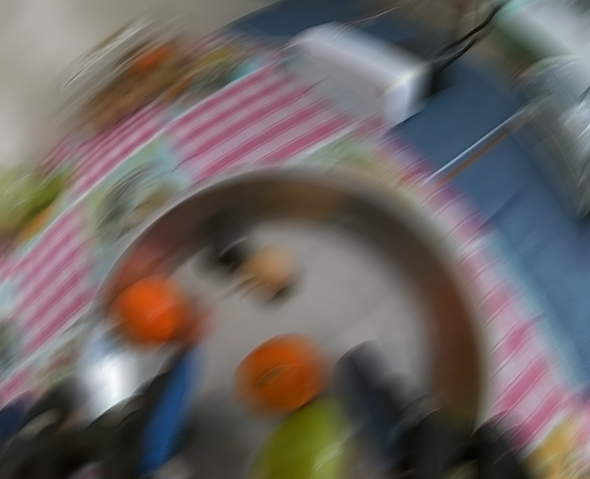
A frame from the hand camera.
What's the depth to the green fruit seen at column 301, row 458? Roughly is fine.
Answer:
10 cm.
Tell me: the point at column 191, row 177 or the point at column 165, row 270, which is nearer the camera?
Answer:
The point at column 165, row 270.
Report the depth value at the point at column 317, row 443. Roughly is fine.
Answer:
10 cm.
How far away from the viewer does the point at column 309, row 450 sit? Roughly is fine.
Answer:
10 cm.
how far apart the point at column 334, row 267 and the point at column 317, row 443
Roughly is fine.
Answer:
10 cm.
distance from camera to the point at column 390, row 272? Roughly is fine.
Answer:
15 cm.
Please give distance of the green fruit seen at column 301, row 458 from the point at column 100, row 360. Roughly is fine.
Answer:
14 cm.
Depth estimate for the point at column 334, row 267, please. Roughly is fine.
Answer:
17 cm.
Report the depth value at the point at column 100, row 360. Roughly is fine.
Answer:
14 cm.
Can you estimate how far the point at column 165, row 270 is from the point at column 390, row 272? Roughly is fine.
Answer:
14 cm.
